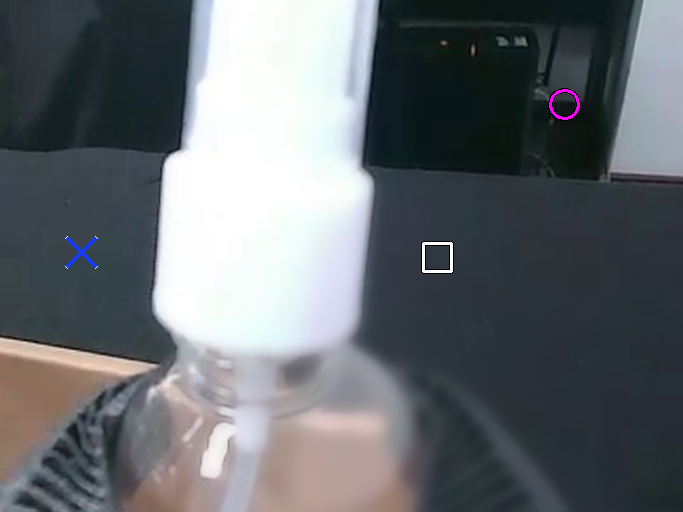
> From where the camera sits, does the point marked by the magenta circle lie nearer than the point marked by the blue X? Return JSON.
{"estimate": false}
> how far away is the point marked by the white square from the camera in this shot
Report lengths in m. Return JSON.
{"estimate_m": 0.27}
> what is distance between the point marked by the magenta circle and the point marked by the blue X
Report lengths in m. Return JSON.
{"estimate_m": 1.34}
